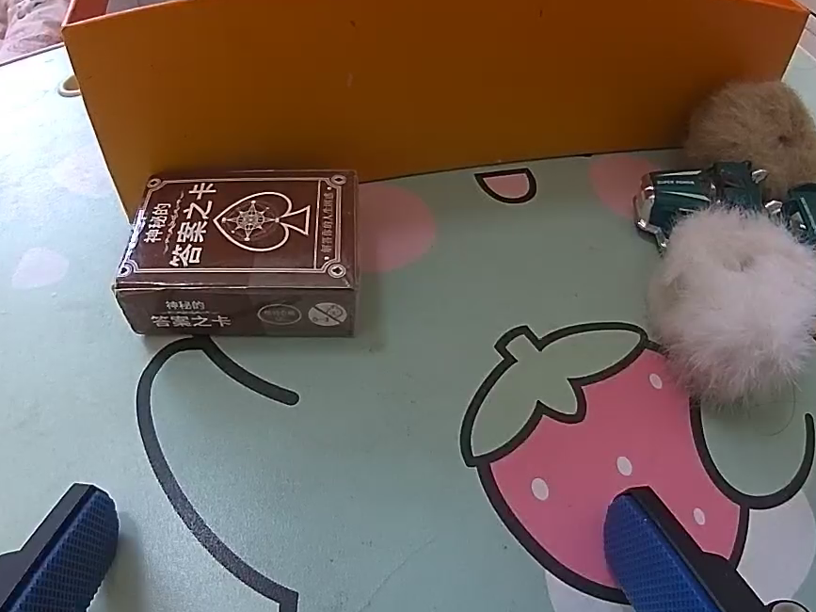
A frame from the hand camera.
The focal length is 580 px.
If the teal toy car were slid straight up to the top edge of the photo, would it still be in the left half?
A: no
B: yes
A

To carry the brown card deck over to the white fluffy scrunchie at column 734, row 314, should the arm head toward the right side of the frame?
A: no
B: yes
B

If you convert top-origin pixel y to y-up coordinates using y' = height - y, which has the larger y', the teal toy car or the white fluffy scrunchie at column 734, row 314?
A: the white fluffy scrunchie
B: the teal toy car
B

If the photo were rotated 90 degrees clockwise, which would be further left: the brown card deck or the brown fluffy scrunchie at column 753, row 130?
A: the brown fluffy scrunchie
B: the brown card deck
B

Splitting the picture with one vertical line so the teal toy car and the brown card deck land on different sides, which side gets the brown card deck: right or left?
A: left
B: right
A

